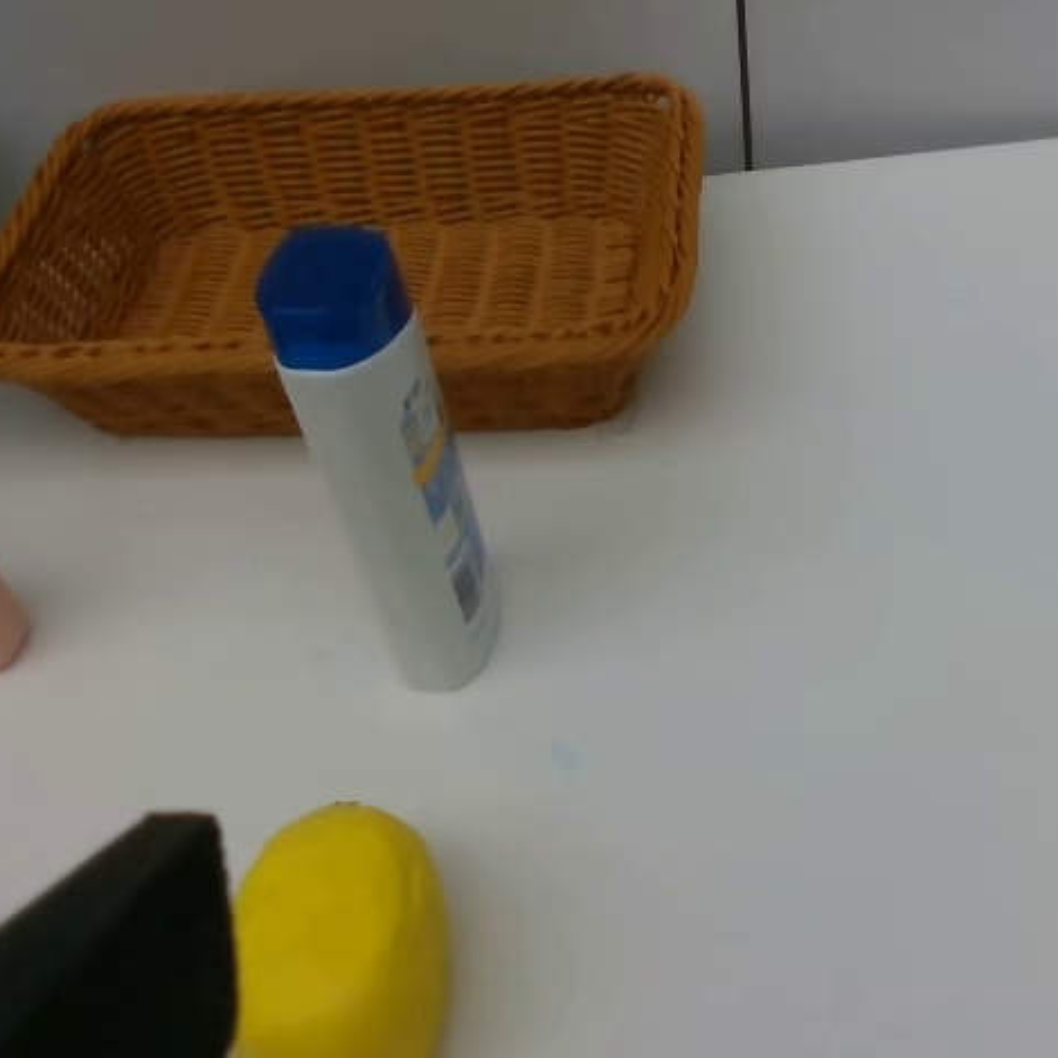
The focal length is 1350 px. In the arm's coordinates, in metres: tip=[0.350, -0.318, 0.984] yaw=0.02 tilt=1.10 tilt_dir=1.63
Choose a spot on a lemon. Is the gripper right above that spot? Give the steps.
Lemon: pixel (341, 930)
Spot straight below the gripper: below the picture
Error right in the picture ≈ -0.105 m
Error up in the picture ≈ 0.098 m
Picture right, in the arm's axes = (cos(yaw), sin(yaw)) = (cos(0.02), sin(0.02)) = (1.000, 0.020)
Picture up, in the arm's axes = (-sin(yaw), cos(yaw)) = (-0.020, 1.000)
Move = error right × picture right + error up × picture up = -0.105 × (1.000, 0.020) + 0.098 × (-0.020, 1.000) = (-0.107, 0.096) m
Goal = tip + move = (0.350, -0.318) + (-0.107, 0.096) = (0.243, -0.222) m
Length of the move = √((-0.107)² + 0.096²) = 0.144 m
Lined up (within 0.02 m)? 0.144 ≥ 0.02, so no
